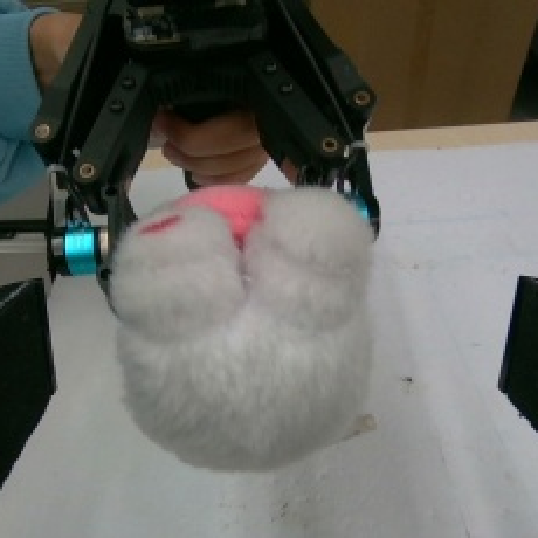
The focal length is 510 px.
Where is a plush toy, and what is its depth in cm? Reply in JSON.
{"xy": [242, 265], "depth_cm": 7.9}
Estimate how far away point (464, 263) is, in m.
0.397
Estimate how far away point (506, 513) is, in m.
0.250
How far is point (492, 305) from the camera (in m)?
0.360
